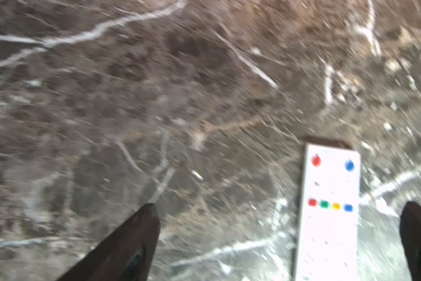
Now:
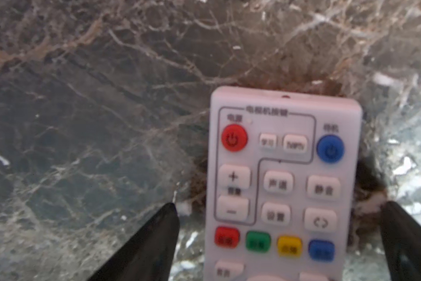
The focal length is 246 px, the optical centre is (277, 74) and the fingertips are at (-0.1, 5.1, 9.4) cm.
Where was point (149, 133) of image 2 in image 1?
[272, 164]
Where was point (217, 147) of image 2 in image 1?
[309, 164]
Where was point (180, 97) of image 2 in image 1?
[287, 148]
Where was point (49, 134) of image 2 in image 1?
[225, 163]
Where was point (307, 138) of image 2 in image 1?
[342, 161]
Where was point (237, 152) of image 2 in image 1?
[317, 166]
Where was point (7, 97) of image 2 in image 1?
[210, 145]
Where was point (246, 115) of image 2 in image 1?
[320, 152]
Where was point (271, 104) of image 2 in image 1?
[329, 149]
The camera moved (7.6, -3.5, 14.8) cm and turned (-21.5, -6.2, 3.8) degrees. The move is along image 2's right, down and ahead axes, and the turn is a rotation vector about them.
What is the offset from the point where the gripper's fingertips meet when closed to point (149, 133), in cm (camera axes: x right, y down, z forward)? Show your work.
Match in image 1: (272, 164)
Lens distortion: small
With the camera's turn undone = (272, 164) rotated by (21.5, 6.2, -3.8) degrees = (301, 67)
Parallax in x = 301 - 149 = 152 px
Pixels from centre = 301 - 277 = 24 px
Depth = (focal length × move right - pixels from centre × move ahead) / parallax = (246 × 7.6 - 24 × 14.8) / 152 = (1869.6 - 355.2) / 152 = 1514.4 / 152 = 10.0 cm
Right of the camera ≈ -5.2 cm
Down from the camera ≈ 2.2 cm
From the fingertips = (right, down, depth) - fingertips = (-5.2, 2.2, 10.0) - (-0.1, 5.1, 9.4) = (-5.1, -2.9, 0.6) cm
Would the fingertips close on that exact spot? no
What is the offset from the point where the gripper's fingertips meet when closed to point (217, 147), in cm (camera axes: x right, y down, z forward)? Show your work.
Match in image 1: (309, 164)
Lens distortion: small
With the camera's turn undone = (309, 164) rotated by (21.5, 6.2, -3.8) degrees = (337, 66)
Parallax in x = 337 - 217 = 120 px
Pixels from centre = 337 - 277 = 60 px
Depth = (focal length × move right - pixels from centre × move ahead) / parallax = (246 × 7.6 - 60 × 14.8) / 120 = (1869.6 - 888) / 120 = 981.6 / 120 = 8.2 cm
Right of the camera ≈ -2.0 cm
Down from the camera ≈ 2.2 cm
From the fingertips = (right, down, depth) - fingertips = (-2.0, 2.2, 8.2) - (-0.1, 5.1, 9.4) = (-1.9, -2.9, -1.2) cm
Would the fingertips close on that exact spot? no
